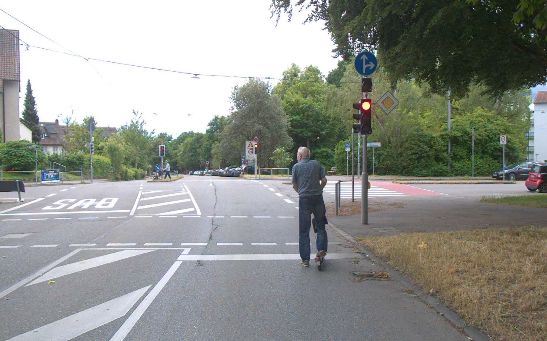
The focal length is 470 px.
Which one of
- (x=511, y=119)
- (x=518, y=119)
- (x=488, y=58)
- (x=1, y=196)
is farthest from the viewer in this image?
(x=518, y=119)

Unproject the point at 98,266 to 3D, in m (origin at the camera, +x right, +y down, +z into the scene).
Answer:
(-2.69, 1.41, 7.34)

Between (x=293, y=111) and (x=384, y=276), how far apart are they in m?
55.1

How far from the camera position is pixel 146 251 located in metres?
8.64

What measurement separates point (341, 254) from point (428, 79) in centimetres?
1416

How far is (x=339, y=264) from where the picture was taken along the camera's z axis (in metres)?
7.54

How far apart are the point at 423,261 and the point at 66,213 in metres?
12.2

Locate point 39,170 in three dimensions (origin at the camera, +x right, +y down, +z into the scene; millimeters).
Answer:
(-18228, -19, 37290)

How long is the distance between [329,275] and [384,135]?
38.8 meters

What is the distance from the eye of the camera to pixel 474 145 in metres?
43.0

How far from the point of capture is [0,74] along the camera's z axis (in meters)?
44.1

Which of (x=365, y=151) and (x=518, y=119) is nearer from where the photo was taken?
(x=365, y=151)

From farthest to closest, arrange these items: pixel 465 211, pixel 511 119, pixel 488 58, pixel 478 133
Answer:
1. pixel 511 119
2. pixel 478 133
3. pixel 488 58
4. pixel 465 211

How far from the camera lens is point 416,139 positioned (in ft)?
139

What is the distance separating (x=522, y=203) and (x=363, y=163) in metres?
28.2

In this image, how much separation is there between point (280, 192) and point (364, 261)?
53.6 ft

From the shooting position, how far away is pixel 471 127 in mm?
43105

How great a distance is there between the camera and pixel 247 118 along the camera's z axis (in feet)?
173

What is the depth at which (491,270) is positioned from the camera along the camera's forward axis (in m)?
5.74

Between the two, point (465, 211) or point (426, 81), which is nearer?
point (465, 211)

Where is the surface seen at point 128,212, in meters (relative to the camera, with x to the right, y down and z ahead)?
(-4.61, 1.28, 15.16)

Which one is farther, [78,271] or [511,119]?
[511,119]

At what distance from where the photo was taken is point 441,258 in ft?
21.7
